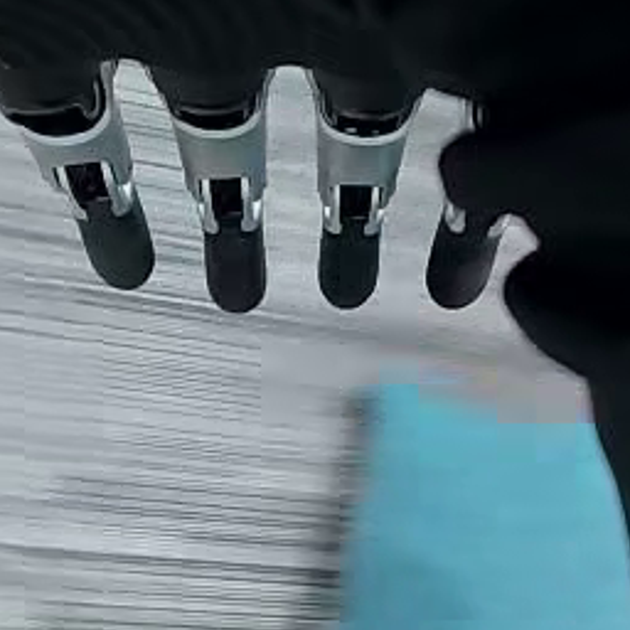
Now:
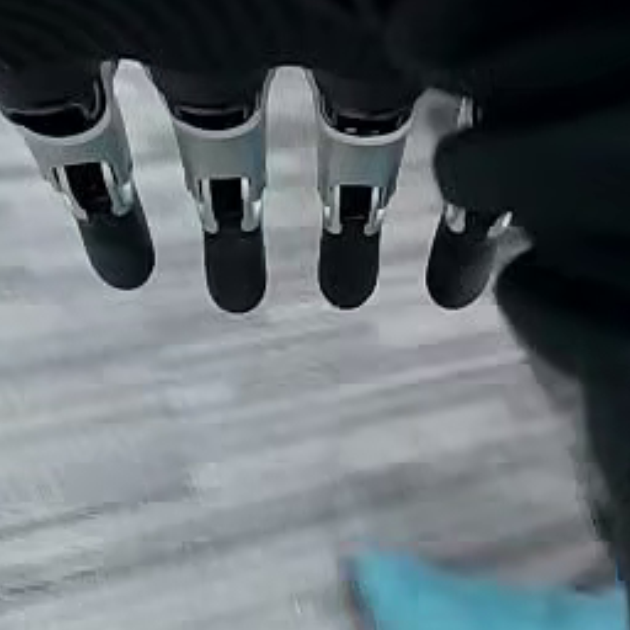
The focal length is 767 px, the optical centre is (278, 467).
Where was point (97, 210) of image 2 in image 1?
on the gripper
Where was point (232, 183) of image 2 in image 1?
on the gripper
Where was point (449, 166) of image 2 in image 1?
on the gripper
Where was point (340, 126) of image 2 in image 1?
on the gripper
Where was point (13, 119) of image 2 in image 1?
on the gripper
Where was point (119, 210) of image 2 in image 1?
on the gripper
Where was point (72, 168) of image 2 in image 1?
on the gripper
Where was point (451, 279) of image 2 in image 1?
on the gripper
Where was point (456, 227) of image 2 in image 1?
on the gripper
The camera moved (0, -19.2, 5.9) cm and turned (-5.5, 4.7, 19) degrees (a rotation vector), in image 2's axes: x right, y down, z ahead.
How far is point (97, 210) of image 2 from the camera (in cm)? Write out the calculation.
Same point in image 1: it moves with the camera, so can't triangulate
Estimated depth ≈ 16.1 cm
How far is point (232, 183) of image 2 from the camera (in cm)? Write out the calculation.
Same point in image 1: it moves with the camera, so can't triangulate
Estimated depth ≈ 16.8 cm
